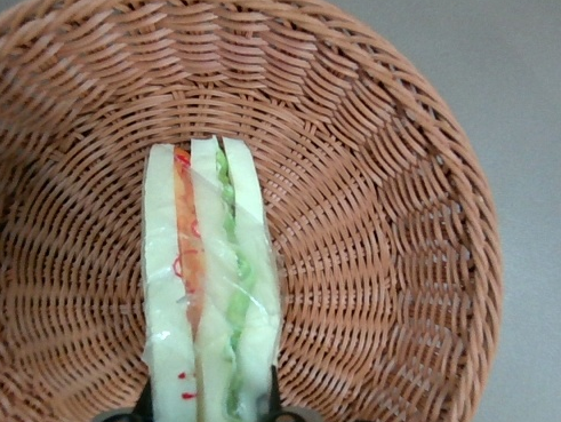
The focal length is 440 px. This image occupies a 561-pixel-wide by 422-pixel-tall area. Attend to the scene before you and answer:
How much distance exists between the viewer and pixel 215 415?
132mm

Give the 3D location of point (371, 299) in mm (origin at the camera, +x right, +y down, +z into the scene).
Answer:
(51, 49, 246)

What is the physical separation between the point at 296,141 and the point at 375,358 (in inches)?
5.08

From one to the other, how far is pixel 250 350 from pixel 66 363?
148mm

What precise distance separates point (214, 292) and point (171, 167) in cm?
5.2

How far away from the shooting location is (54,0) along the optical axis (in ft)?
0.606

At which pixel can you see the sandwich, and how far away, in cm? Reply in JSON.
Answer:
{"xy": [209, 301], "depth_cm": 14.5}

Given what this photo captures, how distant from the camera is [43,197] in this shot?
0.760ft

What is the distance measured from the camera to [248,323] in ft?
0.482

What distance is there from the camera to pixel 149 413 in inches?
4.84

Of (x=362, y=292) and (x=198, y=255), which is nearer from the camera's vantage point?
(x=198, y=255)

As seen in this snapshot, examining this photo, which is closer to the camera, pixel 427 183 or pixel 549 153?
pixel 427 183

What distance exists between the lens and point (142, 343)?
240 millimetres

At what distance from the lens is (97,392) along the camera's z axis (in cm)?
23.8

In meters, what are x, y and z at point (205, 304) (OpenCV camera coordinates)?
(-0.025, 0.031, 0.144)

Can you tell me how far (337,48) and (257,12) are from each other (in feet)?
0.124

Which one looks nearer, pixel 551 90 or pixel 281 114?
pixel 281 114

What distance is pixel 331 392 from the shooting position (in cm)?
24.8
